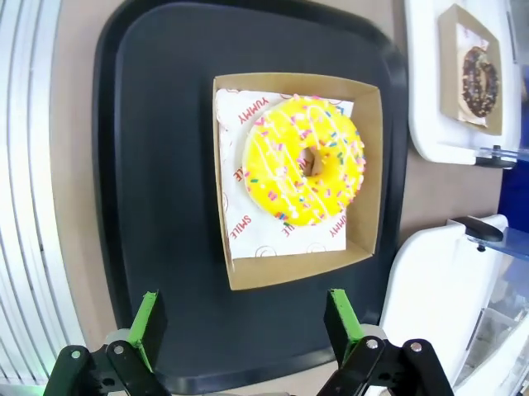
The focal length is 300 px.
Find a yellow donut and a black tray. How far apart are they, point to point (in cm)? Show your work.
Yellow donut: at (303, 123), depth ≈ 20.8 cm
Black tray: at (162, 49), depth ≈ 19.1 cm
Difference in the image plane ≈ 11.7 cm
Depth difference = 20.8 - 19.1 = 1.7 cm
Distance = √(difference in the image plane² + depth difference²) = √(11.7² + 1.7²) = 11.8 cm
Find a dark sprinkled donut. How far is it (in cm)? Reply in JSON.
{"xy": [480, 95], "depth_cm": 29.0}
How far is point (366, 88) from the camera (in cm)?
22.3
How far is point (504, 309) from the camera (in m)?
0.416
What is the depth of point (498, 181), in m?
0.388
